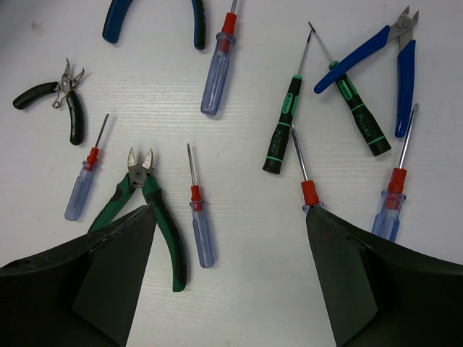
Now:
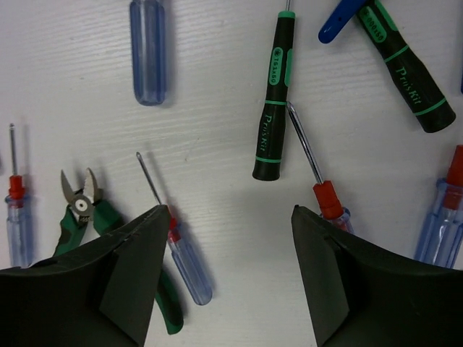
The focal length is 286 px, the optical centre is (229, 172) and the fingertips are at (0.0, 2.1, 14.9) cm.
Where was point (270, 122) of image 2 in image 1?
[279, 135]
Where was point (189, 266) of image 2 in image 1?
[203, 234]
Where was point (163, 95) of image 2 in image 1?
[217, 109]
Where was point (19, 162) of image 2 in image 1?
[101, 139]
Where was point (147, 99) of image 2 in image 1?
[208, 109]
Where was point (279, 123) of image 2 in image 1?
[285, 137]
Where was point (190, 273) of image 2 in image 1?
[203, 240]
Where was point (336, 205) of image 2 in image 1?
[315, 197]
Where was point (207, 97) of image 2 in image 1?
[242, 116]
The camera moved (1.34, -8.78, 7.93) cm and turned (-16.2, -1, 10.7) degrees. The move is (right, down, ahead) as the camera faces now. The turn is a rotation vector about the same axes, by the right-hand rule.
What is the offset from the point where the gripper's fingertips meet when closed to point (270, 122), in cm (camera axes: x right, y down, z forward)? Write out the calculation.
In image 1: (279, 135)
Lens distortion: small
Without the rotation = (279, 135) rotated by (16.2, 1, -10.7) degrees = (272, 37)
Disparity in y = 37 - 122 = -85 px
Pixels from centre = 37 - 172 = -135 px
Depth = (focal length · move down - pixels from centre · move ahead) / disparity = (286 · (-8.78) - (-135) · 7.93) / (-85) = (-2511.08 - (-1070.55)) / (-85) = -1440.53 / (-85) = 16.9 cm
Right of the camera = (x - centre x) · depth / focal length = (270 - 229) · 16.9 / 286 = 2.4 cm
Down from the camera = (y - centre y) · depth / focal length = (122 - 172) · 16.9 / 286 = -3.0 cm
From the fingertips = (right, down, depth) - fingertips = (2.4, -3.0, 16.9) - (0.0, 2.1, 14.9) = (2.4, -5.1, 2.0) cm
Would closing now pinch that exact spot? no
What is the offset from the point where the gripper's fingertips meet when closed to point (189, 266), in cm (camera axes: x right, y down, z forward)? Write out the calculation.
In image 1: (203, 234)
Lens distortion: small
Without the rotation = (203, 234) rotated by (16.2, 1, -10.7) degrees = (213, 156)
Disparity in y = 156 - 266 = -110 px
Pixels from centre = 156 - 172 = -16 px
Depth = (focal length · move down - pixels from centre · move ahead) / disparity = (286 · (-8.78) - (-16) · 7.93) / (-110) = (-2511.08 - (-126.88)) / (-110) = -2384.2 / (-110) = 21.7 cm
Right of the camera = (x - centre x) · depth / focal length = (189 - 229) · 21.7 / 286 = -3.0 cm
Down from the camera = (y - centre y) · depth / focal length = (266 - 172) · 21.7 / 286 = 7.1 cm
From the fingertips = (right, down, depth) - fingertips = (-3.0, 7.1, 21.7) - (0.0, 2.1, 14.9) = (-3.0, 5.0, 6.8) cm
Would closing now pinch that exact spot? no
